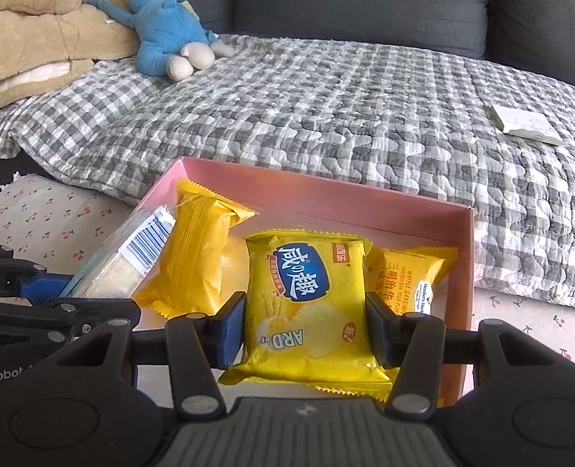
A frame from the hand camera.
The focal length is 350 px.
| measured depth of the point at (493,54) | 595 mm. |
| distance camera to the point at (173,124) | 386 mm. |
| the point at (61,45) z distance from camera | 536 mm. |
